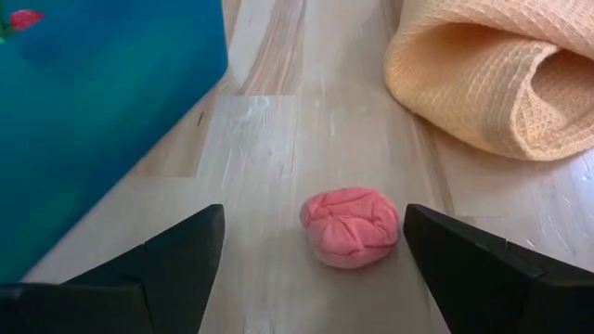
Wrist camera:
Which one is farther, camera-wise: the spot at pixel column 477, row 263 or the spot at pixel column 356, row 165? The spot at pixel column 356, row 165
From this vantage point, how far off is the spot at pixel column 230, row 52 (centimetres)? Approximately 17.3 cm
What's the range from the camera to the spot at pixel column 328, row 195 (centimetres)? Approximately 9.8 cm
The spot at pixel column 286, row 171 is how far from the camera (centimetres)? Approximately 12.8 cm
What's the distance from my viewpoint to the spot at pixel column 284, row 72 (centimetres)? Approximately 16.1 cm
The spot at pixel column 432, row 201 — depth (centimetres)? Approximately 11.5 cm
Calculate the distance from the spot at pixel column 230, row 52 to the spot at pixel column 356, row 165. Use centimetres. Approximately 10.2 cm
